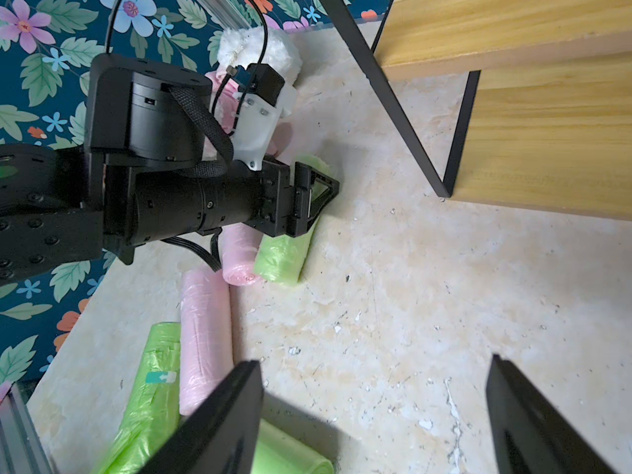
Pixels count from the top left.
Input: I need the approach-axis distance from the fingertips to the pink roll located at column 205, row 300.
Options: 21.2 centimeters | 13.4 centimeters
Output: 21.2 centimeters
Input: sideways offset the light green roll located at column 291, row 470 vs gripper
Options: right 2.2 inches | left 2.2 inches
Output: left 2.2 inches
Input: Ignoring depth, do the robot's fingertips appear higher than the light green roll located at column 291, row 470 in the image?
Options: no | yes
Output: yes
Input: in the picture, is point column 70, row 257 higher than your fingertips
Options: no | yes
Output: yes
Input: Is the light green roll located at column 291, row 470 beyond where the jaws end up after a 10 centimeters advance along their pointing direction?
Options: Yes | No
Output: No
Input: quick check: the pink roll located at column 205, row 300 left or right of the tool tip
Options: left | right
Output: left
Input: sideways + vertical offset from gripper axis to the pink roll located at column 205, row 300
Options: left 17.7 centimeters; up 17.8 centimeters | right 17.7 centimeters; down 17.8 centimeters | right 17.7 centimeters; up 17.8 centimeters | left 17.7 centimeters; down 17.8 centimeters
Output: left 17.7 centimeters; down 17.8 centimeters
